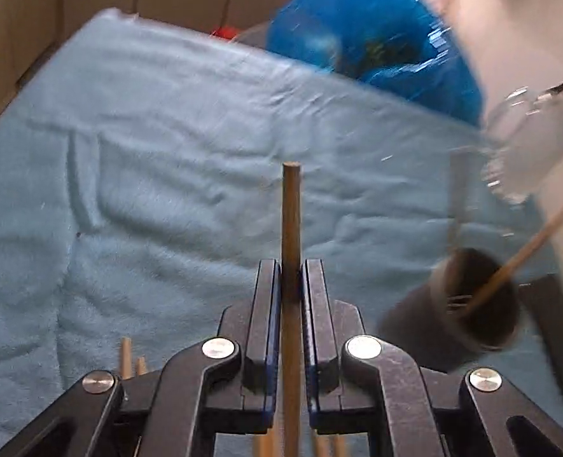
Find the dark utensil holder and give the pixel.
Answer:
(463,306)

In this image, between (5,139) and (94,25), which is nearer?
(5,139)

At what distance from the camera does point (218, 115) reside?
40.4 cm

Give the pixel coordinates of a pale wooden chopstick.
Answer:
(291, 218)

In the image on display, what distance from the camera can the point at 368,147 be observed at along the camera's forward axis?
450mm

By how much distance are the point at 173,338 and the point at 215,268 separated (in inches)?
2.67

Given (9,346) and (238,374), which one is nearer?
(238,374)

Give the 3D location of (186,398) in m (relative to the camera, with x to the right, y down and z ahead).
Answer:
(-0.018, 0.034, 0.071)

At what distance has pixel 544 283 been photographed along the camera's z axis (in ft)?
1.321

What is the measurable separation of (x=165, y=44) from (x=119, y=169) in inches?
8.66

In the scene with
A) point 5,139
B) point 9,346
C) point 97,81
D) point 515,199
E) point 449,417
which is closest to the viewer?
point 449,417

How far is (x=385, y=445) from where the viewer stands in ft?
0.196

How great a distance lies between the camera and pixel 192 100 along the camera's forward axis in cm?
40.4

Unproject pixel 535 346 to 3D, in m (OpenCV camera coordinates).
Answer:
(0.277, 0.142, 0.355)

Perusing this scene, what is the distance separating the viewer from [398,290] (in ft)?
1.139

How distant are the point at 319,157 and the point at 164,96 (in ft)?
0.598

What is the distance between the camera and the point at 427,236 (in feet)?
1.304

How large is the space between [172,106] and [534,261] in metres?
0.478

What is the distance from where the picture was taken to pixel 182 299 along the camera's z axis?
0.284m
